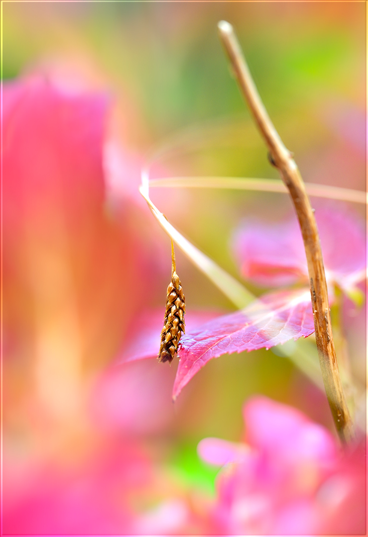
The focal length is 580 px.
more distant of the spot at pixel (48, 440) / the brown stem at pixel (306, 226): The spot at pixel (48, 440).
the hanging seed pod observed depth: 12.1 centimetres.
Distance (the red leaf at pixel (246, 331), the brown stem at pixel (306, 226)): 3.0 centimetres.
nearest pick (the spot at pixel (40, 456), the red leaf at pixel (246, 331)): The red leaf at pixel (246, 331).
